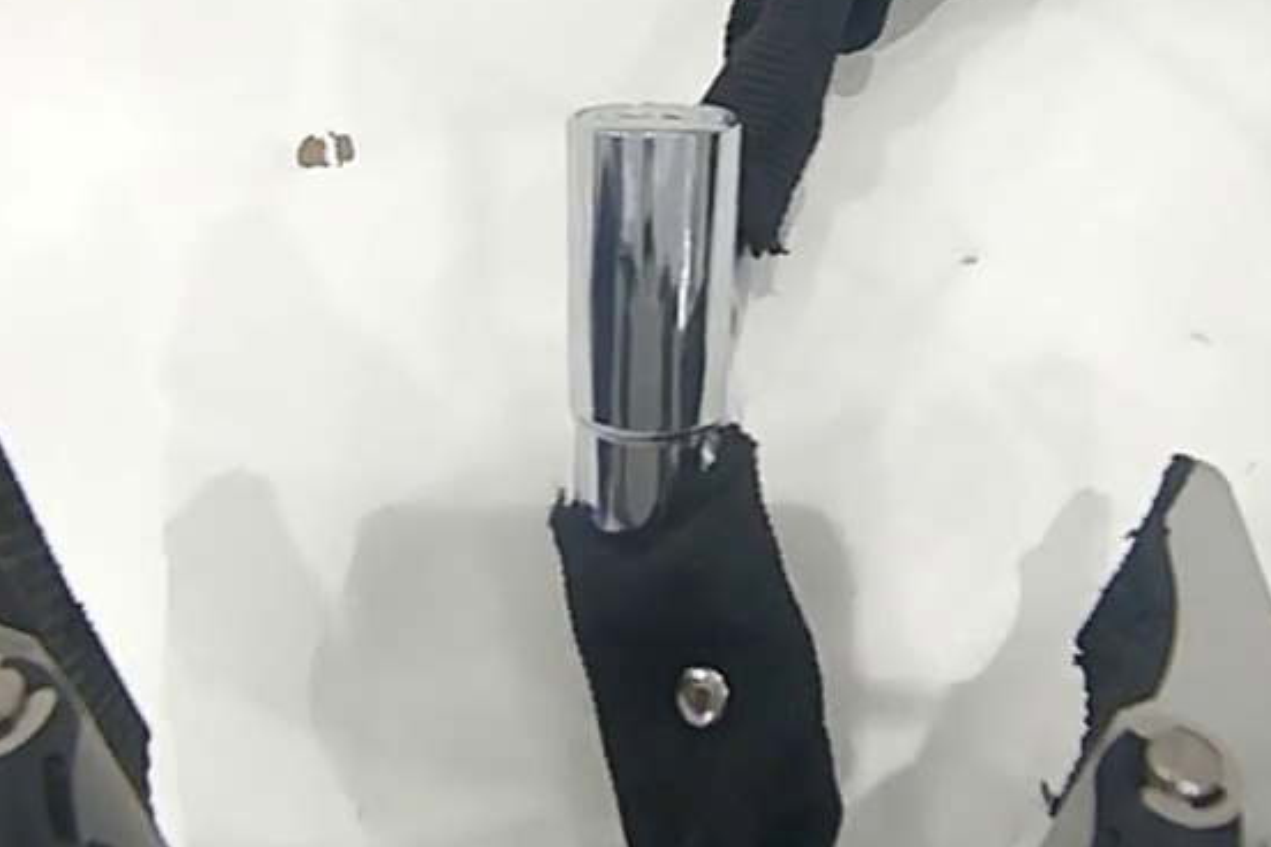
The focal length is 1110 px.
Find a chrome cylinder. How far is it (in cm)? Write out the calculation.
Location: (661, 298)
Endpoints: (650, 521), (653, 105)
Span in the image = sqrt((653 - 650)**2 + (521 - 105)**2) = 416 px
Real span ~ 4.5 cm
Distance = focal length * real span / span in the image = 1110 * 4.5 / 416 = 12.0 cm
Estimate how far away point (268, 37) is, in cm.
17.6
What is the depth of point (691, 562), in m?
0.12
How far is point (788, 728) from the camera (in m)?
0.12
